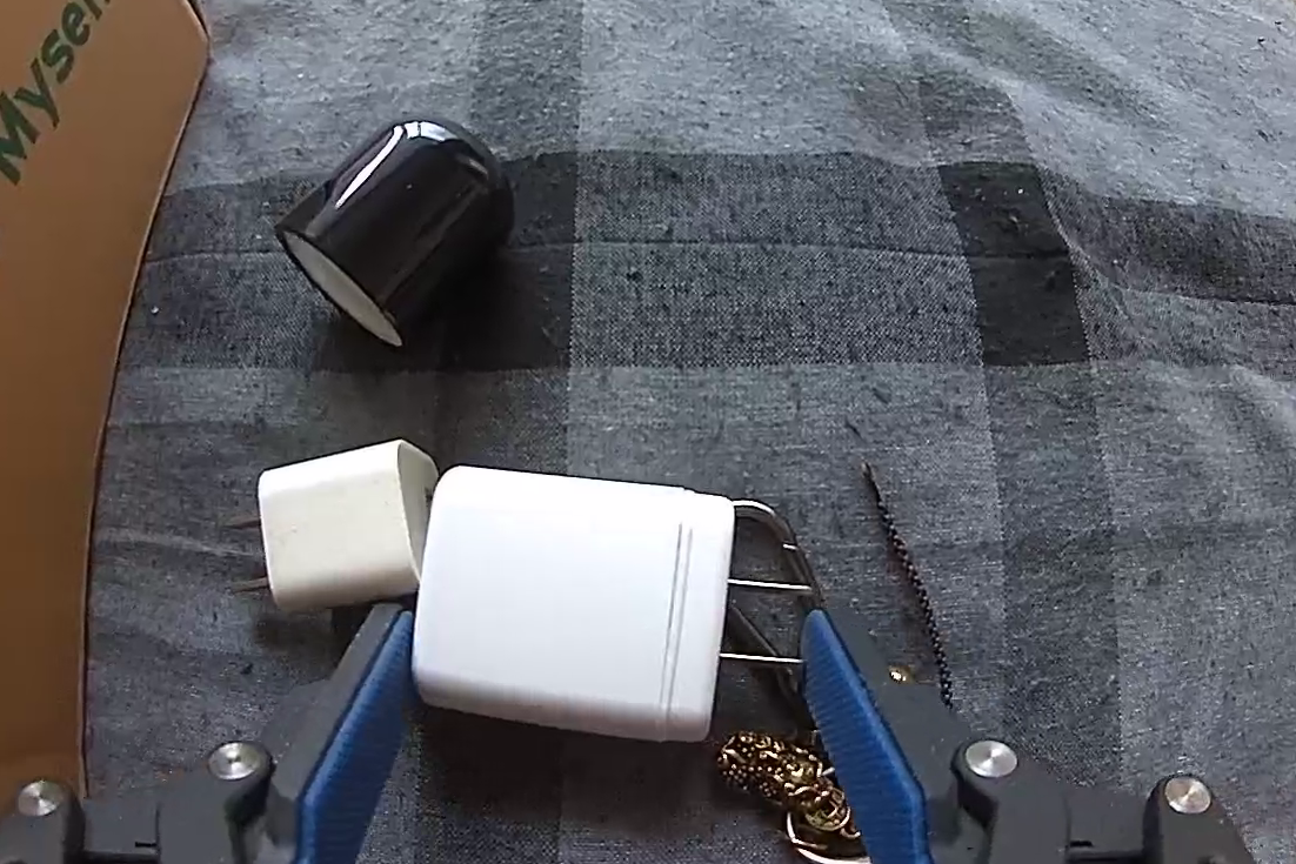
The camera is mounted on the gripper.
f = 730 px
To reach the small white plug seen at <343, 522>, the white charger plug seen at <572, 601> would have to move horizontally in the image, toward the left.
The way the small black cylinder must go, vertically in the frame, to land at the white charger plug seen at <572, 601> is down.
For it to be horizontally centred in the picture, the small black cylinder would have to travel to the right.
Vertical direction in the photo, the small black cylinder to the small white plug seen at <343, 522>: down.
